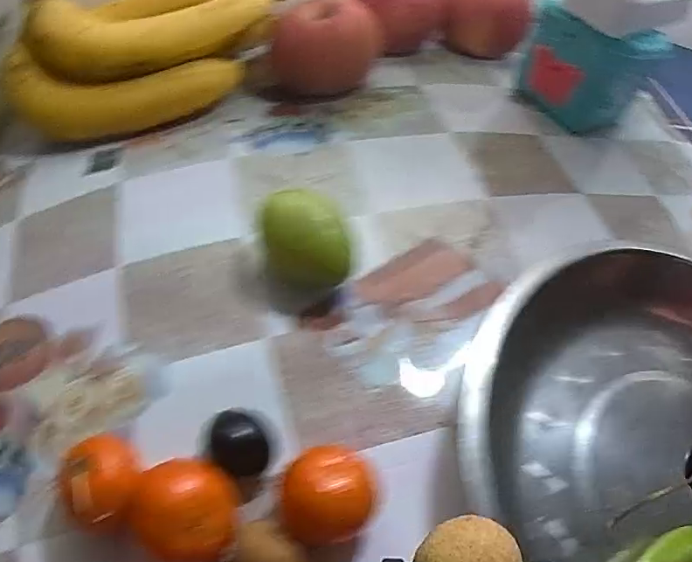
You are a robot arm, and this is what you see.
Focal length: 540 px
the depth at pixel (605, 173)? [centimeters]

33.3

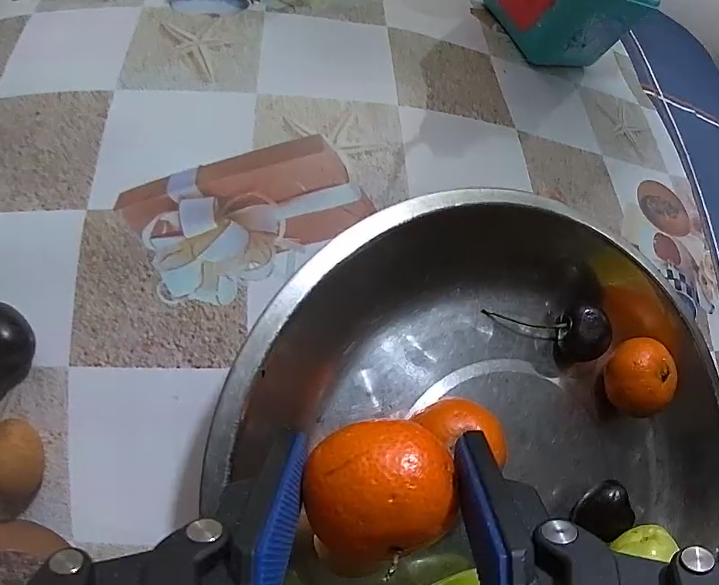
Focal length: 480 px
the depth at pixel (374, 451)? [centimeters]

10.0

